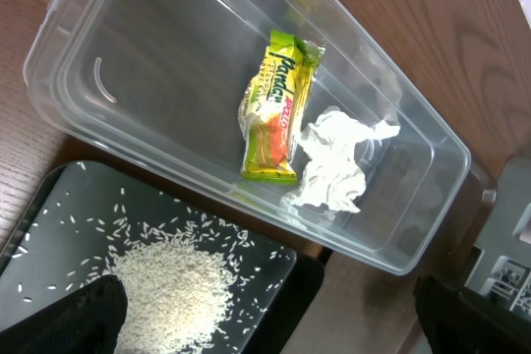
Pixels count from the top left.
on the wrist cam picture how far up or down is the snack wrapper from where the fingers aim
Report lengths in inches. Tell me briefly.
1 inch up.

